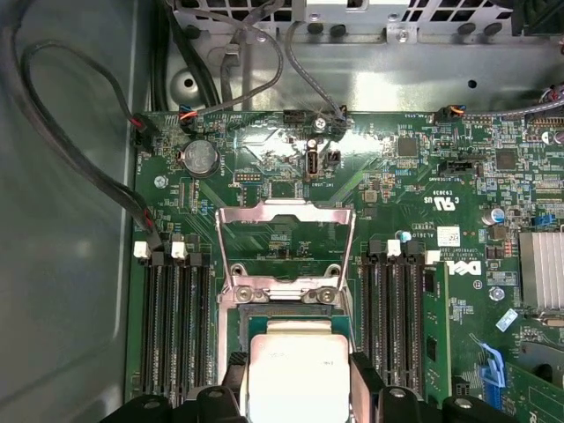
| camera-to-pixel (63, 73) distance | 5.6in. |
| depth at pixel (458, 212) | 7.9in. |
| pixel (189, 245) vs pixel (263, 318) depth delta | 2.0in. |
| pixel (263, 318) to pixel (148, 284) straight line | 3.2in. |
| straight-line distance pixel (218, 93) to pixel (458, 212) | 6.5in. |
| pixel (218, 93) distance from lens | 8.9in. |
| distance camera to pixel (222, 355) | 7.7in. |
